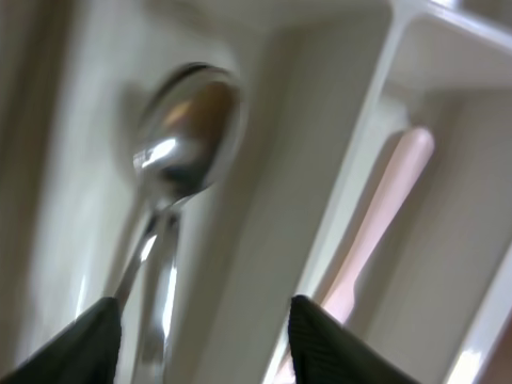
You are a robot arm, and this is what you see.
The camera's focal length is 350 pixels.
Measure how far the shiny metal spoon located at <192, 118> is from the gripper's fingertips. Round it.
About 8 cm.

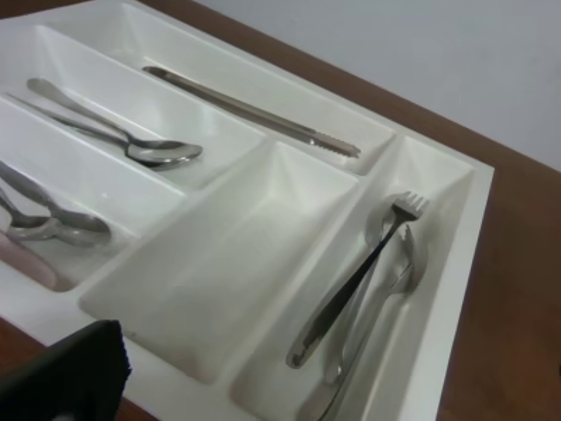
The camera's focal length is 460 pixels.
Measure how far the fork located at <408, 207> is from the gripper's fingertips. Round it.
About 30 cm.

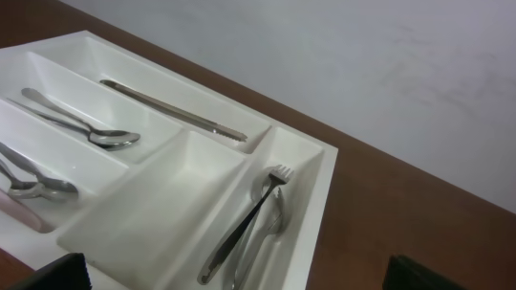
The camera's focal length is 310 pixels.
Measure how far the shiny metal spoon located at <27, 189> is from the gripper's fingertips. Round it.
About 27 cm.

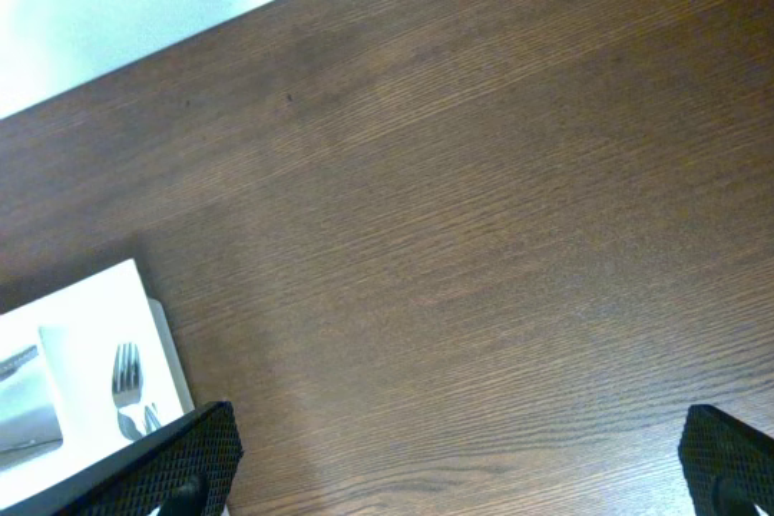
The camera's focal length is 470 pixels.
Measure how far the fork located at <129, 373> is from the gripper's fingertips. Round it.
About 37 cm.

